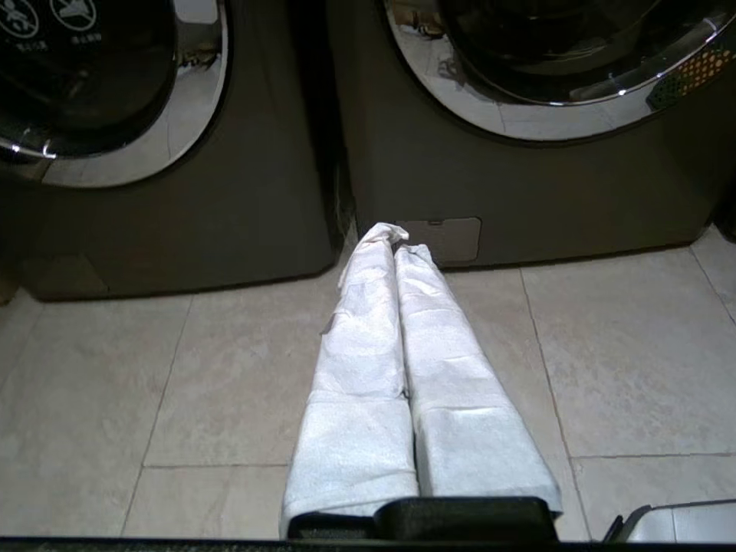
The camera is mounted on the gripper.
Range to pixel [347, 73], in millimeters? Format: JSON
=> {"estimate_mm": 698}
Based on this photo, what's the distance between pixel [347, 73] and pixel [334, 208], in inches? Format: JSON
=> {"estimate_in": 11.9}
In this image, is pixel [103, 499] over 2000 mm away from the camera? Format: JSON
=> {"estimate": false}
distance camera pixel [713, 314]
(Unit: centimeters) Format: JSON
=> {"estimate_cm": 89.7}
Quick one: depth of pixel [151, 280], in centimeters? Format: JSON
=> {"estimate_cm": 95.6}
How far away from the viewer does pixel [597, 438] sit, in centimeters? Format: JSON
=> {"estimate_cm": 76.5}
